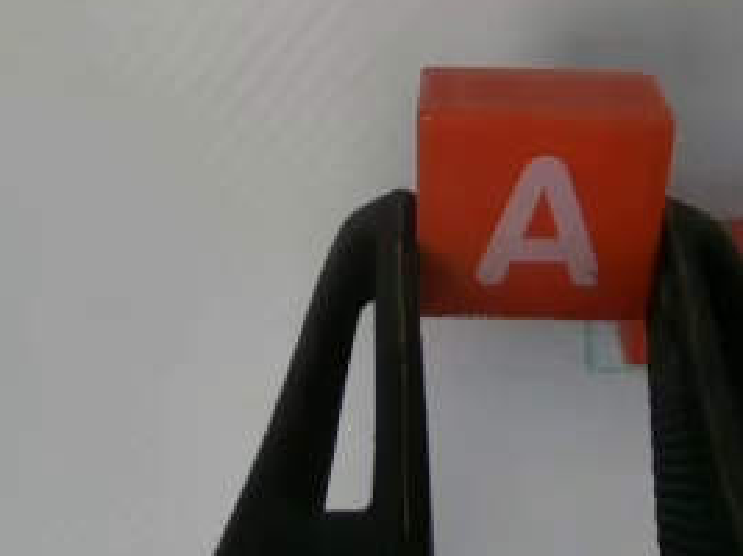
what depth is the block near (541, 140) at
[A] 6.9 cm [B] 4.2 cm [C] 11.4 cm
[C] 11.4 cm
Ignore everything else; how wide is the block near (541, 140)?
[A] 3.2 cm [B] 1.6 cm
[A] 3.2 cm
